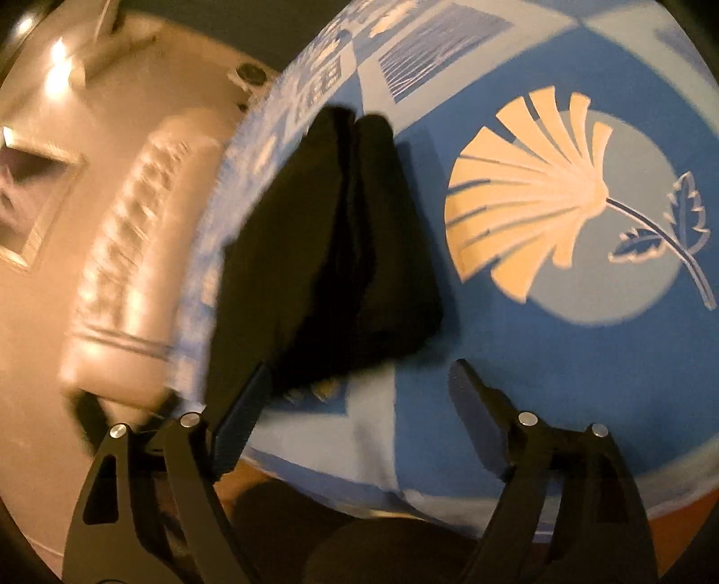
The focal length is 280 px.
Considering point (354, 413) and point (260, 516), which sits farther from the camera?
point (260, 516)

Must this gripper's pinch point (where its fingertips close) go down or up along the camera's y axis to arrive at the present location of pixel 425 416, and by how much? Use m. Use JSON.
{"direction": "down", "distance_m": 0.025}

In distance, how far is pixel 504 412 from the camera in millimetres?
73

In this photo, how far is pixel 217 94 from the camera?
5.576ft

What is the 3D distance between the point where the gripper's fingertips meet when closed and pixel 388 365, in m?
0.024

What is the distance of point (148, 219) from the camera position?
1.046 meters

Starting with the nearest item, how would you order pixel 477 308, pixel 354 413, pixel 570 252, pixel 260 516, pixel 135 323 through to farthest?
pixel 570 252
pixel 477 308
pixel 354 413
pixel 260 516
pixel 135 323

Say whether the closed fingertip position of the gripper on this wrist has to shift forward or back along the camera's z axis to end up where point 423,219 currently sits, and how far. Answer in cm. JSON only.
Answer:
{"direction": "forward", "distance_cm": 3.0}

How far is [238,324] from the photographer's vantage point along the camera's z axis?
197mm

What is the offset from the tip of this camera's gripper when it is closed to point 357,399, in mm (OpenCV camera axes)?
(-2, 29, 29)

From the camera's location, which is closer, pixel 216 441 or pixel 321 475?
pixel 216 441

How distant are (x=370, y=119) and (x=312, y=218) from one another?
3.47 inches

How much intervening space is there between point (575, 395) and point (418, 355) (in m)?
0.080

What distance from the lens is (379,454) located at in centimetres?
13.3

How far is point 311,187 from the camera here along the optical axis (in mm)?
152

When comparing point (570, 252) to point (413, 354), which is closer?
point (570, 252)

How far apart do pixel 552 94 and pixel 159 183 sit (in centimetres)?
165.1

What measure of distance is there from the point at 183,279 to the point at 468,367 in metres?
1.269

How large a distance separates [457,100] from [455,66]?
5.2 cm

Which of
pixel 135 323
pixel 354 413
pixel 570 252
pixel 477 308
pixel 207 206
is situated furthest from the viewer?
pixel 207 206

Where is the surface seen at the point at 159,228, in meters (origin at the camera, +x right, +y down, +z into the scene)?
(-0.963, -0.295, 1.054)

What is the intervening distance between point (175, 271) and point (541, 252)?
1.303m

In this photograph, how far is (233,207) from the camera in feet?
2.209

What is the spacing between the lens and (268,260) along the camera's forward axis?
17.3cm

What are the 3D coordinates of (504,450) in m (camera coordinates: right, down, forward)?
(0.041, 0.046, 0.061)

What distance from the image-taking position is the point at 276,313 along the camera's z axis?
149 millimetres

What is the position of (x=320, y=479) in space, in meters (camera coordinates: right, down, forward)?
(-0.029, 0.138, 0.166)
